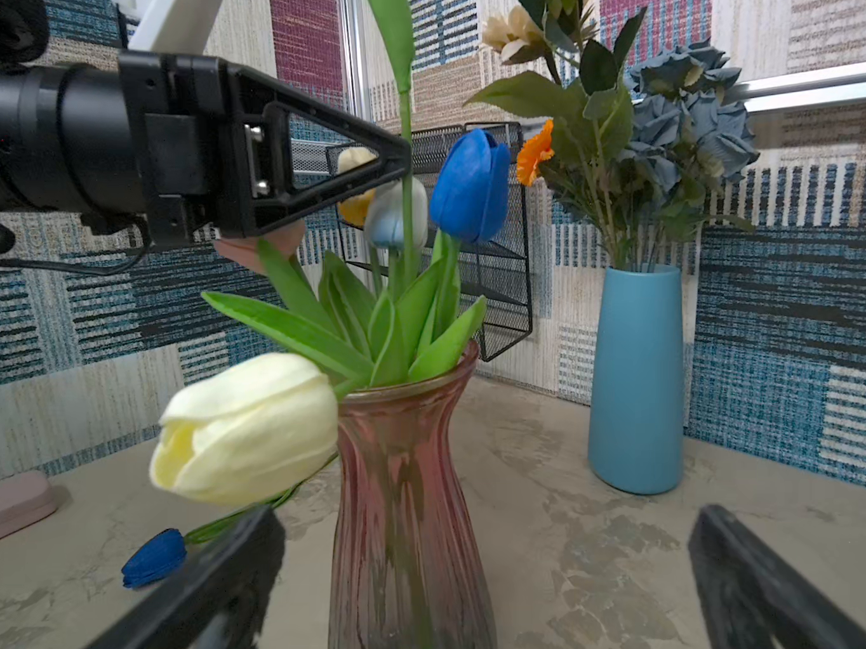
Q: To centre the tall blue vase in the shot, which way should the camera pan, right or left?
A: right
Q: After a left-right flip of the image, is the blue tulip at (469, 205) to the right or left of the tall blue vase?
A: right
Q: In a horizontally flipped copy of this photo, which side would the blue tulip at (469, 205) be on compared with the cream tulip at (249, 424), right or left?
A: left
Q: If the camera were level and pointing due north, would the cream tulip at (249, 424) be toward the east or west?
A: west
Q: If a depth image from this camera shows near things brighter, would the tall blue vase appear darker than the cream tulip at (249, 424)?
A: yes
